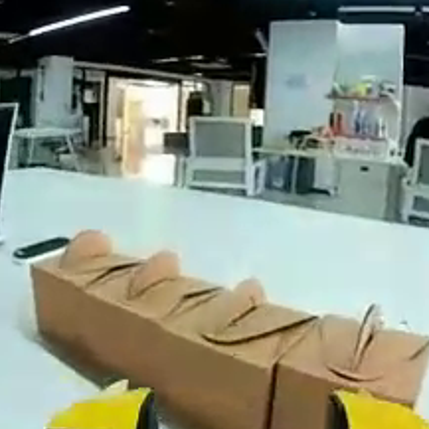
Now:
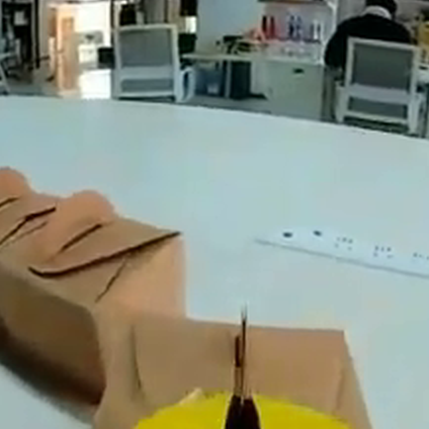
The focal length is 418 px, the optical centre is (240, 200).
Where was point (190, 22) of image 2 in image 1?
[257, 115]
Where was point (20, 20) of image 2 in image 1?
[89, 98]
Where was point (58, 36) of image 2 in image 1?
[125, 118]
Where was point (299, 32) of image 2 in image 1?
[365, 130]
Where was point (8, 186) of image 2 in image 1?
[162, 267]
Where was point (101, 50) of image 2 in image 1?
[167, 135]
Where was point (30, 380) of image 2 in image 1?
out of view
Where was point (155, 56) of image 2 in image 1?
[227, 148]
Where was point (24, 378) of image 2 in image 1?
[174, 427]
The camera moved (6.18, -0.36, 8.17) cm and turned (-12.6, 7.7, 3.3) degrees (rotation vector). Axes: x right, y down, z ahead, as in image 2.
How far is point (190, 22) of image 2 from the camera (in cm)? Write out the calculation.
Match in image 1: (257, 115)
Lens distortion: too large to triangulate
Estimated depth ≈ 509.8 cm
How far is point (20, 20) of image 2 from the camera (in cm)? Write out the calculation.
Match in image 1: (89, 98)
Lens distortion: too large to triangulate
Estimated depth ≈ 485.0 cm
